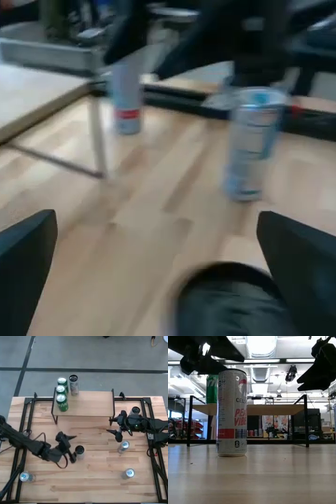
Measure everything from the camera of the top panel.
jaw tips to the dark-topped can at (226, 298) forward along the approach axis: 0.125 meters.
vertical error from the gripper's centerline to the dark-topped can at (226, 298), wrist view: Down by 0.150 meters.
left/right shift for the dark-topped can at (226, 298): Right by 0.078 meters.
